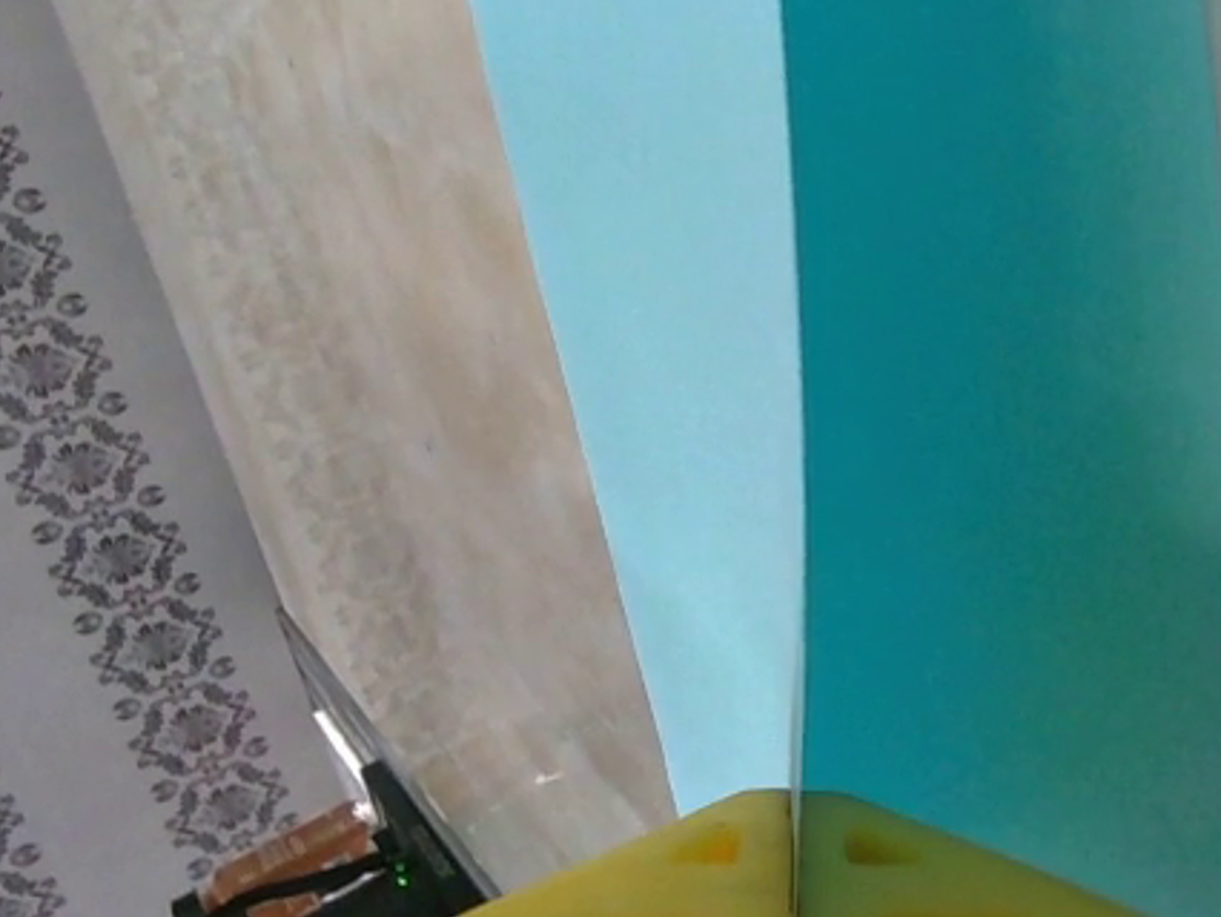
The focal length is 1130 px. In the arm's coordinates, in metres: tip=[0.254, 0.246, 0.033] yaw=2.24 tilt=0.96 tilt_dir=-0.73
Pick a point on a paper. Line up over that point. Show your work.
Paper: at (1010, 299)
Going straight down, the gripper lands at: (928, 763)
Gap right in the picture: about -0.002 m
Gap up in the picture: about 0.044 m
Picture right, in the arm's axes = (cos(yaw), sin(yaw)) = (cos(2.24), sin(2.24)) = (-0.620, 0.784)
Picture up, in the arm's axes = (-sin(yaw), cos(yaw)) = (-0.784, -0.620)
Move = gap right * picture right + gap up * picture up = -0.002 * (-0.620, 0.784) + 0.044 * (-0.784, -0.620) = (-0.033, -0.029) m
New position = tip + move = (0.254, 0.246) + (-0.033, -0.029) = (0.221, 0.217) m
Length of the move = sqrt((-0.033)^2 + (-0.029)^2) = 0.044 m
Lined up already (within 0.02 m)? 0.044 >= 0.02, so no
